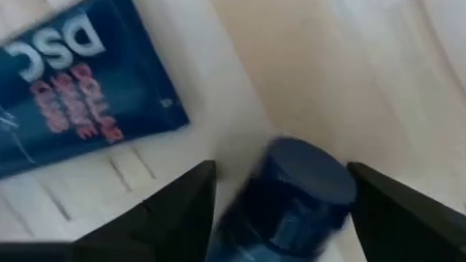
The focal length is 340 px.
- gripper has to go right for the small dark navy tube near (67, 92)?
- No.
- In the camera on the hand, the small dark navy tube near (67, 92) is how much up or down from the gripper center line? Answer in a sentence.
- You need 2.9 centimetres up.
